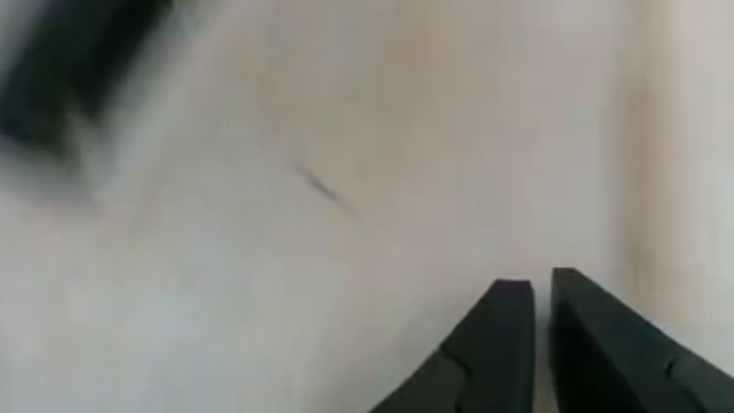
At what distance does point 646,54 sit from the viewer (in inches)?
4.55

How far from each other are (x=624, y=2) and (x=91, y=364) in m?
0.113

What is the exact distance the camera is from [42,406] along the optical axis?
9.8cm

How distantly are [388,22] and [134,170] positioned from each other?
5.1cm

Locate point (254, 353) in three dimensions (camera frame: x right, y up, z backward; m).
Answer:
(-0.016, -0.022, -0.099)

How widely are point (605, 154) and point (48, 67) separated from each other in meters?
0.098

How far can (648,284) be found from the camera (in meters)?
0.100

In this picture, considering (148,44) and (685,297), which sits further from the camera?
(148,44)

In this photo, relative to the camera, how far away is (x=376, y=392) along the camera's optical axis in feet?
0.316

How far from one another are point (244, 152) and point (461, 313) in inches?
1.77

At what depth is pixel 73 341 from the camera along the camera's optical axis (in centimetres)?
10.1

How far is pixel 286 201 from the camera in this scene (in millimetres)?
108

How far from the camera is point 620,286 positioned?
0.328 ft

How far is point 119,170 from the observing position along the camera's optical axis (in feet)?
0.365

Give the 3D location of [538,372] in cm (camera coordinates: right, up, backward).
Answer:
(2.7, -2.6, -9.7)

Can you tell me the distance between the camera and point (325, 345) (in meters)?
0.099

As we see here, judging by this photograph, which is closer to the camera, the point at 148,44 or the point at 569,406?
the point at 569,406

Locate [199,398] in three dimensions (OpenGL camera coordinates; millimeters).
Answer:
(-23, -27, -97)

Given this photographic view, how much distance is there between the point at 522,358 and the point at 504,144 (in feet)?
0.156

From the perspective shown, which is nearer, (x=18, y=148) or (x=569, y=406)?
(x=569, y=406)

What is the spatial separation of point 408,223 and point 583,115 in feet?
0.126
